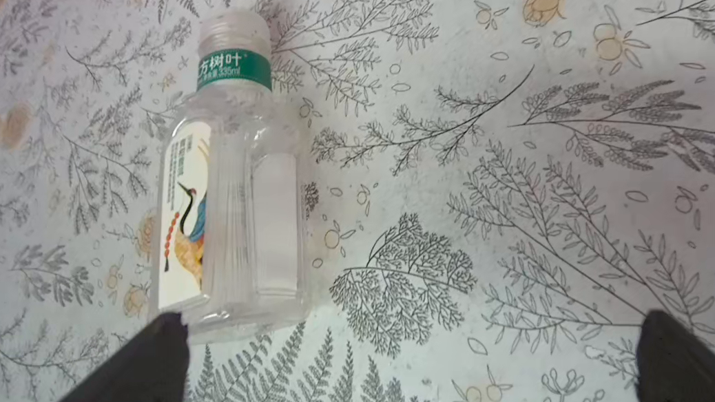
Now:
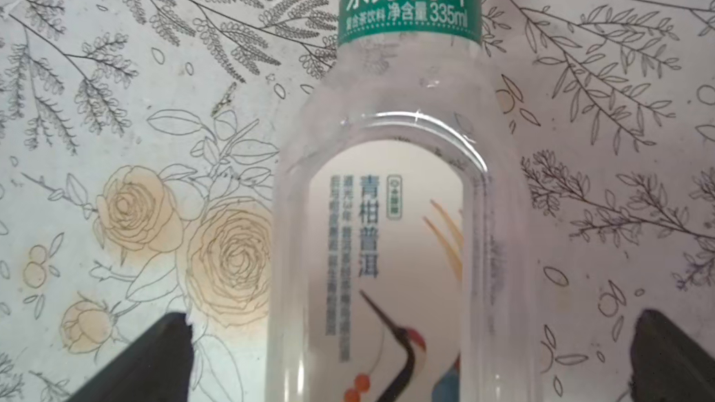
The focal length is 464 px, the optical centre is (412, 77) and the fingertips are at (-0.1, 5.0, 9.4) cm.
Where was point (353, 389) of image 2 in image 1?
[174, 219]
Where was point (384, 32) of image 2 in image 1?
[202, 87]
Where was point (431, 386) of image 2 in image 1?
[197, 207]
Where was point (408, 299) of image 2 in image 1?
[191, 178]
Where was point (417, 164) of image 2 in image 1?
[196, 127]
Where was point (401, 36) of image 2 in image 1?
[207, 86]
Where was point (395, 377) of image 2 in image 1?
[186, 208]
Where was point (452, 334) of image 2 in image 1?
[204, 186]
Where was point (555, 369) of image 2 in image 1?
[341, 243]
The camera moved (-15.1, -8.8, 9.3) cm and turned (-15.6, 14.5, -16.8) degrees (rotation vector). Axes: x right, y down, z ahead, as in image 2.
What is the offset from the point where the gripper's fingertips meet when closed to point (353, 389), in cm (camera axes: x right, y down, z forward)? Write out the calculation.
Same point in image 1: (174, 219)
Lens distortion: small
With the camera's turn undone = (174, 219) rotated by (15.6, -14.5, 16.8) degrees = (-9, -1)
Shift in y = -1 - 389 = -390 px
Pixels from centre = -1 - 77 = -78 px
Depth = (focal length * move down - pixels from centre * move ahead) / shift = (464 * (-8.8) - (-78) * 9.3) / (-390) = (-4083.2 - (-725.4)) / (-390) = -3357.8 / (-390) = 8.6 cm
Right of the camera ≈ -1.1 cm
Down from the camera ≈ 5.5 cm
Offset = (right, down, depth) - fingertips = (-1.1, 5.5, 8.6) - (-0.1, 5.0, 9.4) = (-1.0, 0.5, -0.8) cm
Between the fingers? yes
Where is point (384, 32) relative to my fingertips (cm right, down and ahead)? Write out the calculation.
Same point in image 1: (202, 87)
Lens distortion: small
With the camera's turn undone = (202, 87) rotated by (15.6, -14.5, 16.8) degrees = (50, -147)
Shift in x = 50 - 384 = -334 px
Pixels from centre = 50 - 412 = -362 px
Depth = (focal length * move right - pixels from centre * move ahead) / shift = (464 * (-15.1) - (-362) * 9.3) / (-334) = (-7006.4 - (-3366.6)) / (-334) = -3639.8 / (-334) = 10.9 cm
Right of the camera = (x - centre x) * depth / focal length = (384 - 412) * 10.9 / 464 = -0.7 cm
Down from the camera = (y - centre y) * depth / focal length = (32 - 77) * 10.9 / 464 = -1.1 cm
Offset = (right, down, depth) - fingertips = (-0.7, -1.1, 10.9) - (-0.1, 5.0, 9.4) = (-0.6, -6.1, 1.5) cm
Between the fingers? no
